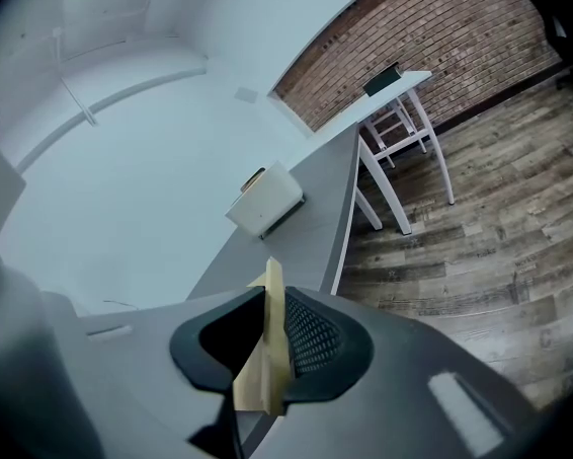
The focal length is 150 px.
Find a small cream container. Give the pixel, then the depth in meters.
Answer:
(263,203), 0.372 meters

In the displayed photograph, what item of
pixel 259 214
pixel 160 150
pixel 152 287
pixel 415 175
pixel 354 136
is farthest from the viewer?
pixel 415 175

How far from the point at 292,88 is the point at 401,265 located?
1.814m

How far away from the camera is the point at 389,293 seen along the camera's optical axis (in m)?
0.735

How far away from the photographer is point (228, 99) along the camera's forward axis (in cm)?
111.9

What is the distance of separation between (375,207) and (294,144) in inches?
40.01

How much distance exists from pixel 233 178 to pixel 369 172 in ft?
4.838

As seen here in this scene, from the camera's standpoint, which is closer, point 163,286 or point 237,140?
point 163,286

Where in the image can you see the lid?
[272,296]

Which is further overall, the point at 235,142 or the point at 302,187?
the point at 235,142

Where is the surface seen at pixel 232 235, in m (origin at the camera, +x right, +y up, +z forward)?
(-0.319, -0.038, 0.869)

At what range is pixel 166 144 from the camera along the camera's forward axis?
744 millimetres

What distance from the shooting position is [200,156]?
2.899 ft

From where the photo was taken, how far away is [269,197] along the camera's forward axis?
366 millimetres

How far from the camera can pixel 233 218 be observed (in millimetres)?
389

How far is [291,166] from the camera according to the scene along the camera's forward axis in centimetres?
100.1

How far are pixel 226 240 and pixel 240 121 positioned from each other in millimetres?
1086

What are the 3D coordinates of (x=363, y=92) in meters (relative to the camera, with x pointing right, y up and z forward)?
(0.727, 1.229, 1.005)

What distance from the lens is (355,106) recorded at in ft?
2.629
